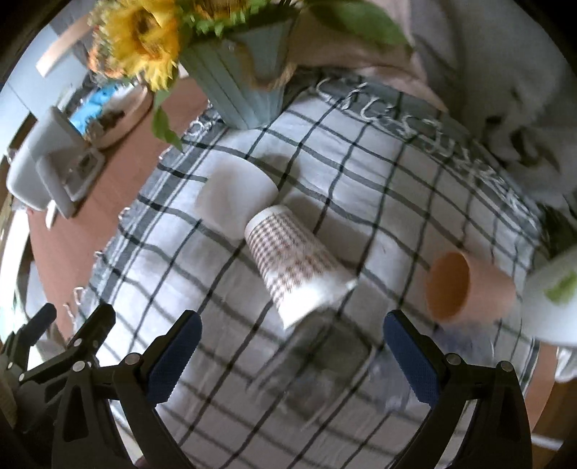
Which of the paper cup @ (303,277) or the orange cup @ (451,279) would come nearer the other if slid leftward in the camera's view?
the orange cup
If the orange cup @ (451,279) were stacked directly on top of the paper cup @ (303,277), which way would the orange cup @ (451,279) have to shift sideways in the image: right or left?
left
